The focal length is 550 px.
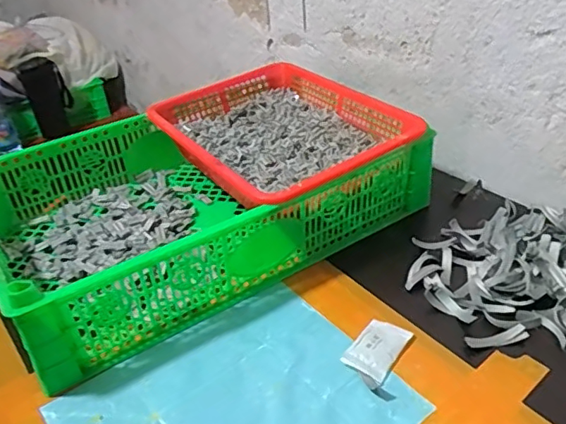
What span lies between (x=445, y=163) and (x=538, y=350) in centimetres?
31.1

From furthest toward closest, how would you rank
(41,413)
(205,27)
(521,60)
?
1. (205,27)
2. (521,60)
3. (41,413)

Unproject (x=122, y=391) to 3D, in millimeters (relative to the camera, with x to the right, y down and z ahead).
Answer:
(-136, 152, 464)

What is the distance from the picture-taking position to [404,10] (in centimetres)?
69.6

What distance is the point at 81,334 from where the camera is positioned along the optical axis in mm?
463

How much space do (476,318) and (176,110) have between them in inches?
17.94

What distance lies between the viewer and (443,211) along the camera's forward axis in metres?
0.670

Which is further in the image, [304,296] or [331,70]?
[331,70]

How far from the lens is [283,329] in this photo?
0.514 meters

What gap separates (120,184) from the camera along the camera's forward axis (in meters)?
0.724

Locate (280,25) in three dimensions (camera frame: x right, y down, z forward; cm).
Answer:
(-0.5, -30.7, 90.0)

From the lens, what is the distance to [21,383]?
477 millimetres

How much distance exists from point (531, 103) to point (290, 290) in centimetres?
34.2

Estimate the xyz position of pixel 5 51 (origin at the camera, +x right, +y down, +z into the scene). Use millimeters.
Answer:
(-657, -380, 1300)

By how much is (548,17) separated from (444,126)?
7.52 inches

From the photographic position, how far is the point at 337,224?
0.600 metres

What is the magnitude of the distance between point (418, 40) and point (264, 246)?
35.6cm

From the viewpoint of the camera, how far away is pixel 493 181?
2.267ft

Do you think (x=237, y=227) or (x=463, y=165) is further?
(x=463, y=165)

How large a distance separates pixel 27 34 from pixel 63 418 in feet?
3.839

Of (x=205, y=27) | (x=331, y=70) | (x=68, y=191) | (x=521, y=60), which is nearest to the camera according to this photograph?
(x=521, y=60)

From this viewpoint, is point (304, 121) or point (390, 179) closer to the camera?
point (390, 179)

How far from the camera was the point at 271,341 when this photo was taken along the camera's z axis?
50.4 cm
